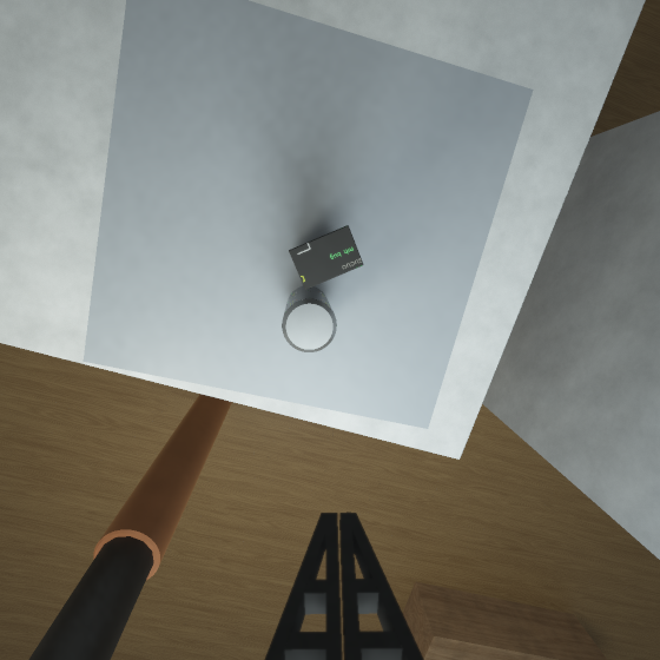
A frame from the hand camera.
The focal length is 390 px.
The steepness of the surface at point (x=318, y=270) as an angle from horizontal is 0°.
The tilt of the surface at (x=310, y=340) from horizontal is 0°.
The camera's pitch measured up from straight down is 13°.
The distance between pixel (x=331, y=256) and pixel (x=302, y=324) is 9 centimetres.
